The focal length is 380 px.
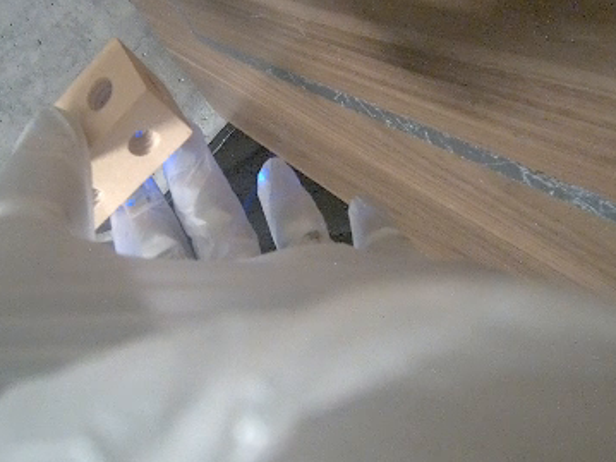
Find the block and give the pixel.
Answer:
(124, 112)

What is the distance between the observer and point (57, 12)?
546 millimetres

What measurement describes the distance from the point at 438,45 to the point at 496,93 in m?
0.036

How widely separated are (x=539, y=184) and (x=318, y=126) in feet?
0.751

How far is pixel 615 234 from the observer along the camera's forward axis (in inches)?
9.36

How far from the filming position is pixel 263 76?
429 mm

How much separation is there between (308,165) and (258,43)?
0.238 metres

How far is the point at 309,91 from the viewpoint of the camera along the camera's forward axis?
0.371 metres

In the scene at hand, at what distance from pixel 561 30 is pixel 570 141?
58 mm

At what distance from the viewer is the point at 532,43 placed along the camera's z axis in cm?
17.7

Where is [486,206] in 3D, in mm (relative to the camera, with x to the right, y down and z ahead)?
(125, -16, 308)

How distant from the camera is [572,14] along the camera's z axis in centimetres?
15.8

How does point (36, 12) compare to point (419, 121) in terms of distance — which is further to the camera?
point (36, 12)

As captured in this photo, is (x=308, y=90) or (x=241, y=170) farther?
(x=241, y=170)

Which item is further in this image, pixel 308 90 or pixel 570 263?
pixel 308 90

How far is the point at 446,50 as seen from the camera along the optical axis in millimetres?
212

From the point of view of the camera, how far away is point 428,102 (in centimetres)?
25.7

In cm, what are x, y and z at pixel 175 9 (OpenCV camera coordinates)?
(-17.0, -26.1, 46.6)
